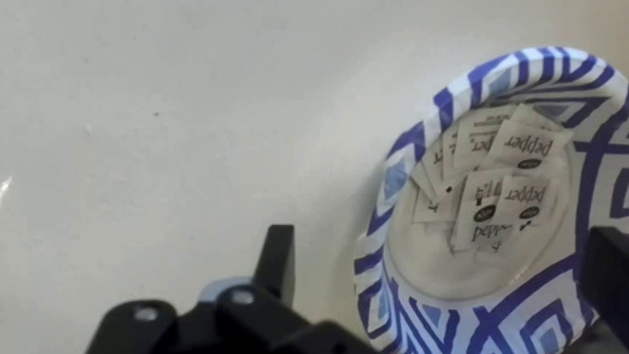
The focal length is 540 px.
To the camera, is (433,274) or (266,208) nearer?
(266,208)

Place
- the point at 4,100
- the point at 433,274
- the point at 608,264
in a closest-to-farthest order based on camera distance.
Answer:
the point at 608,264
the point at 4,100
the point at 433,274

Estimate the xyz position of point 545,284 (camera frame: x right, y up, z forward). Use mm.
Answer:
(114, -53, 260)

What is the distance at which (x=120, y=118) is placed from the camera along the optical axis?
0.592 ft

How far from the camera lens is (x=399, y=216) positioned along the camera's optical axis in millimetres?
231

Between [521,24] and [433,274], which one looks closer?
[521,24]

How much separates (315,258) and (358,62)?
0.270 ft

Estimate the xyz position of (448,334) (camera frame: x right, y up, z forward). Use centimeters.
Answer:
(6.1, -7.2, 24.3)

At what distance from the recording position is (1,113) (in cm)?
16.8

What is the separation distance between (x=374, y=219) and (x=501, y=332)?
11.3 centimetres

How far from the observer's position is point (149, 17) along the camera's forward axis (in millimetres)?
173

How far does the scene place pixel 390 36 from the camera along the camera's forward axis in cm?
20.4

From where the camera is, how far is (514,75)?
0.612ft

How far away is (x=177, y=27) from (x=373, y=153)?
0.292ft

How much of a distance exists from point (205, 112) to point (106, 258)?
6.3 cm

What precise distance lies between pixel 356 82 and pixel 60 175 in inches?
4.26

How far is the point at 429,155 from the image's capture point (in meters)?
0.219

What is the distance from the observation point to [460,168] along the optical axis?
0.228 m

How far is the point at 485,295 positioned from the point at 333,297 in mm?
81

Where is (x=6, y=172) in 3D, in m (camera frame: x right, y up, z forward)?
(-0.097, 0.001, 0.174)

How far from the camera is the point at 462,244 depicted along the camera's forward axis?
244 mm

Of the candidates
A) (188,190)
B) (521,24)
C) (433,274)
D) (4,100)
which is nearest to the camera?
(4,100)

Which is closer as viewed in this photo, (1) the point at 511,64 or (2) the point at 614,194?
(1) the point at 511,64
